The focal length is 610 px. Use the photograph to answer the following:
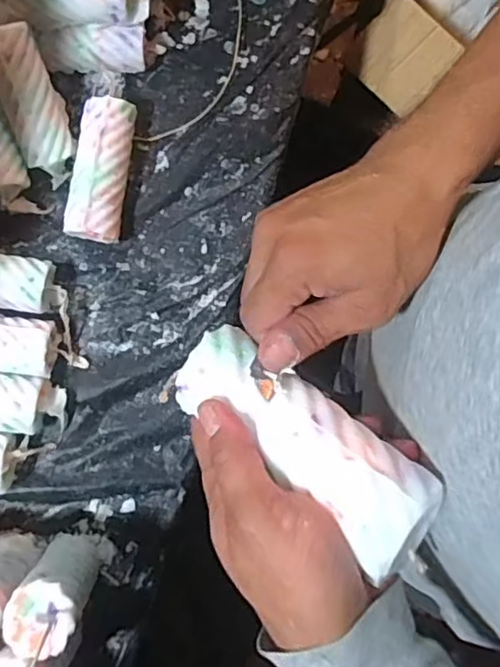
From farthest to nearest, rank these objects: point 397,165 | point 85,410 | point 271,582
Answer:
point 85,410 → point 397,165 → point 271,582

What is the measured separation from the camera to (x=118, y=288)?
60.7 cm

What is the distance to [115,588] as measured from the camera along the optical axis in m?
0.596

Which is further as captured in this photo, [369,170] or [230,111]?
[230,111]

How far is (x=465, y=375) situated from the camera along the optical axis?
0.293 meters

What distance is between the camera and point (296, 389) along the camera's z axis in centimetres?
32.2

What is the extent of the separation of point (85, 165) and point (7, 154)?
0.078 meters

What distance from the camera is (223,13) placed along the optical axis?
0.623m

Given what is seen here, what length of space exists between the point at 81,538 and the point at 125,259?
266 mm

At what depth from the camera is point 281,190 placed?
1.017 m

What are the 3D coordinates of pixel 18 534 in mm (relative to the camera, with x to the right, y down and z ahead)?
(-220, 184, 594)

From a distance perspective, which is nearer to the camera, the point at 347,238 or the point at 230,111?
the point at 347,238

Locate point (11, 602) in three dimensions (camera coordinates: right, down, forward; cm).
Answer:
(-17.8, 19.3, 47.1)

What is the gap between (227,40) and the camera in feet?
2.037

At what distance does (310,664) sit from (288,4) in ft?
1.975

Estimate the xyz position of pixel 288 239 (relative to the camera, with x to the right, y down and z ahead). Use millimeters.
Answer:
(18, -48, 301)

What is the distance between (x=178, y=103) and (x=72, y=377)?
305mm

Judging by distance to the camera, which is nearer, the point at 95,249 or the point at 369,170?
the point at 369,170

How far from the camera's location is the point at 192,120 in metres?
0.616

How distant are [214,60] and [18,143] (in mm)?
227

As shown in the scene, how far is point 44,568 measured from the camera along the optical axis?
19.53 inches

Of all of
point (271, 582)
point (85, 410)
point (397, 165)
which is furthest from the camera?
point (85, 410)

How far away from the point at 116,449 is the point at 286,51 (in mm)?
447
